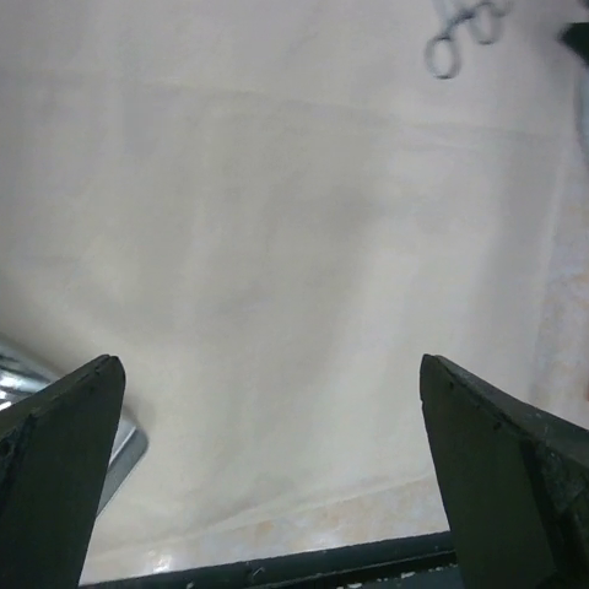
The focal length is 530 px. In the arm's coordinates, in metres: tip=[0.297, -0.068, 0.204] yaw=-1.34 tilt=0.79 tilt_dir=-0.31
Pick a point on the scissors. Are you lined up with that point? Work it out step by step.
Scissors: at (436, 60)
Where the gripper would land if lowered vertically: (123, 268)
Gap right in the image: about 0.236 m
Gap up in the image: about 0.138 m
Image right, in the arm's axes = (cos(yaw), sin(yaw)) = (cos(-1.34), sin(-1.34)) = (0.229, -0.973)
Image up, in the arm's axes = (-sin(yaw), cos(yaw)) = (0.973, 0.229)
Move = gap right * image right + gap up * image up = 0.236 * (0.229, -0.973) + 0.138 * (0.973, 0.229) = (0.188, -0.198) m
Target = tip + move = (0.297, -0.068) + (0.188, -0.198) = (0.485, -0.266) m
Length of the move = sqrt(0.188^2 + (-0.198)^2) = 0.273 m
Lined up (within 0.02 m)? 0.273 >= 0.02, so no
